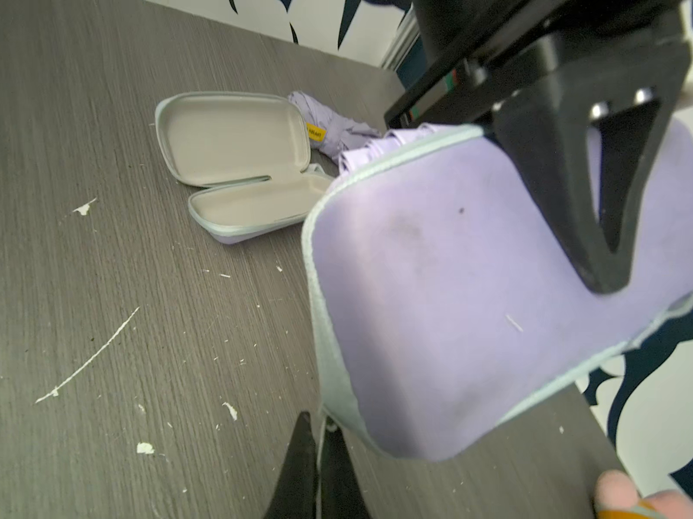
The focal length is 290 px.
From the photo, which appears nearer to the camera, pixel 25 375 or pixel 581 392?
pixel 25 375

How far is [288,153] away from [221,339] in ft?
0.79

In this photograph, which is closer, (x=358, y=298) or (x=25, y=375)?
(x=358, y=298)

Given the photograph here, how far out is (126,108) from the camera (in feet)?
0.98

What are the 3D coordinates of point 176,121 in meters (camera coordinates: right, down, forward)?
(-0.180, -0.137, 0.298)

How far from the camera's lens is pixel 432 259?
0.285ft

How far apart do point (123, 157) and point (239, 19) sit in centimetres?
37.4

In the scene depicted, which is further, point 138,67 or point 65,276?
point 138,67

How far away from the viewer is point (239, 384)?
238 millimetres

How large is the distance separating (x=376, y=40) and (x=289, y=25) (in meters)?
0.21

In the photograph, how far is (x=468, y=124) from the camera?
0.11 meters

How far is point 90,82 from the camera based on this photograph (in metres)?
0.29

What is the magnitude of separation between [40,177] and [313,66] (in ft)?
1.46

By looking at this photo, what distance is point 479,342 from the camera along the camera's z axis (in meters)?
0.09

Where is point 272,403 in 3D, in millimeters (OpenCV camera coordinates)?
(-64, 115, 244)

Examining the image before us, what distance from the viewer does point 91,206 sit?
9.46 inches

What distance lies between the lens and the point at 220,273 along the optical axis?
0.27m

